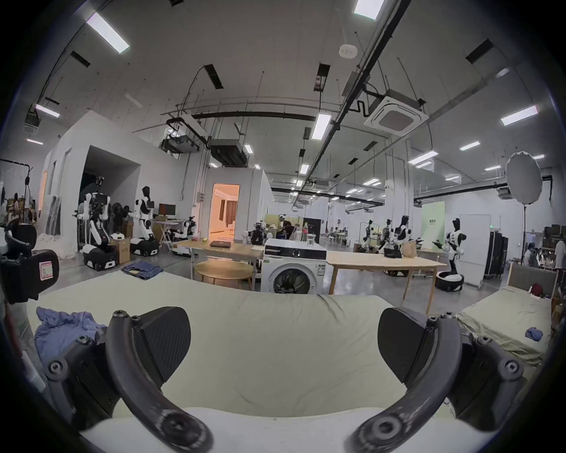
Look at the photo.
### Is the spot at (x=274, y=279) nearer to the camera than the spot at (x=352, y=126), or the other way round?
The spot at (x=274, y=279)

### Check the photo: how much farther is the spot at (x=209, y=123) than the spot at (x=220, y=261)? (Unit: feet)
10.4ft

### How far from the camera would you say the spot at (x=330, y=198) is? (Unit: feet)
27.3ft

